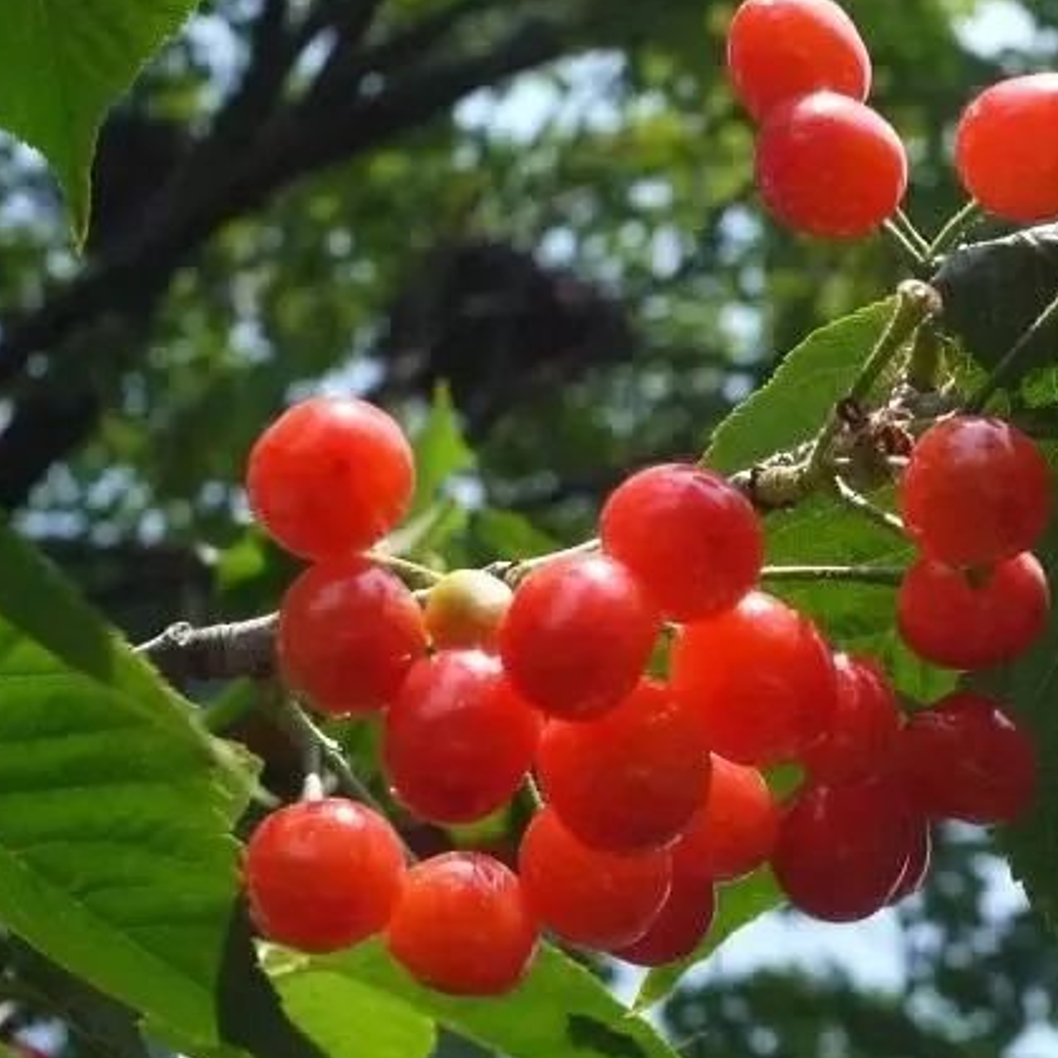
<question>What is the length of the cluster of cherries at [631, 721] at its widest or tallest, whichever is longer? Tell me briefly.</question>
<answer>9.5 centimeters.</answer>
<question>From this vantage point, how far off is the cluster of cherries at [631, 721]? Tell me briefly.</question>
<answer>Approximately 40.9 centimeters.</answer>
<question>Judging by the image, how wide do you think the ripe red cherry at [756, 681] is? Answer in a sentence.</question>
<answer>I'd put it at 1.9 centimeters.</answer>
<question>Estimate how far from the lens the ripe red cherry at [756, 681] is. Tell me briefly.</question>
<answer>40.7 centimeters or so.</answer>
